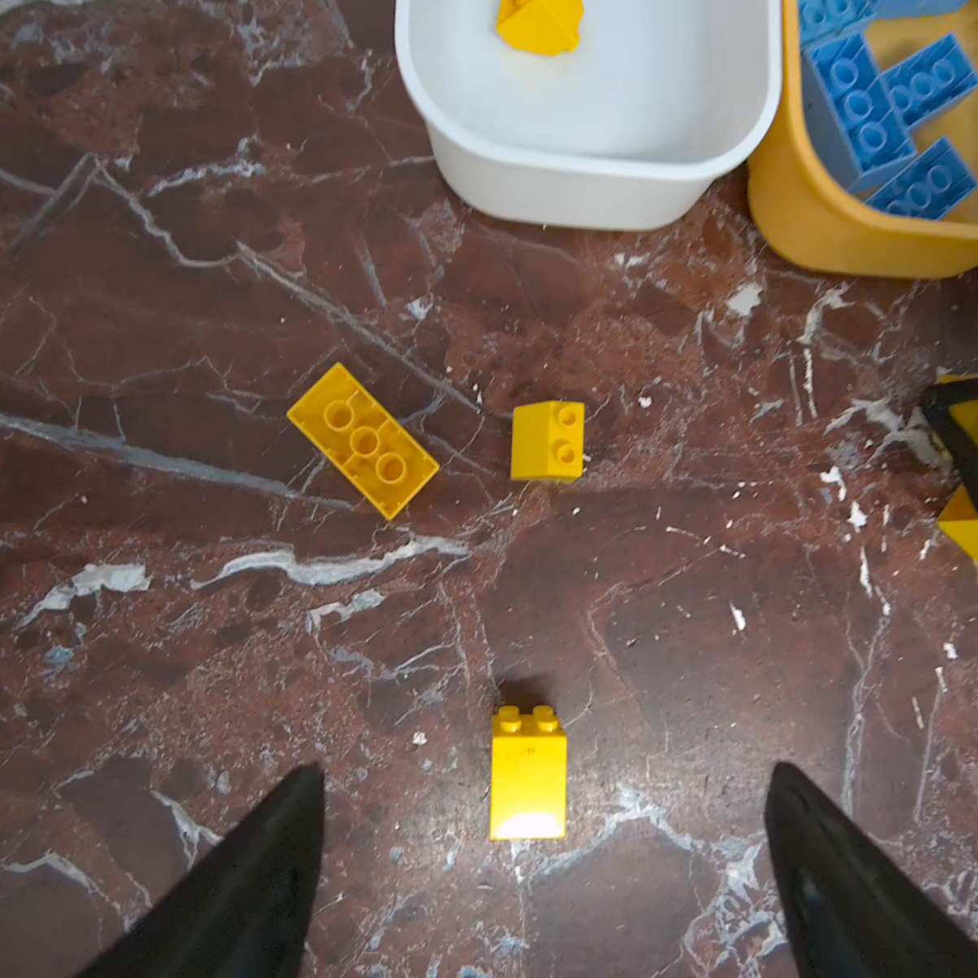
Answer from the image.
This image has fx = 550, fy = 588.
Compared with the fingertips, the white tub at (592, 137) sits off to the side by 3.0 cm right.
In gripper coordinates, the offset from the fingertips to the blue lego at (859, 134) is 15.3 cm right, 11.1 cm up and 23.8 cm forward.
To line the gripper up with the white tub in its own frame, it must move 11.2 cm up.
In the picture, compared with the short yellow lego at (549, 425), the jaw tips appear lower.
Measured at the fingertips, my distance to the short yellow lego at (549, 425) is 17.3 cm.
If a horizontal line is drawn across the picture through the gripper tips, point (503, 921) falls below it.
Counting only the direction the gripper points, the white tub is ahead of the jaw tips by 27.8 cm.
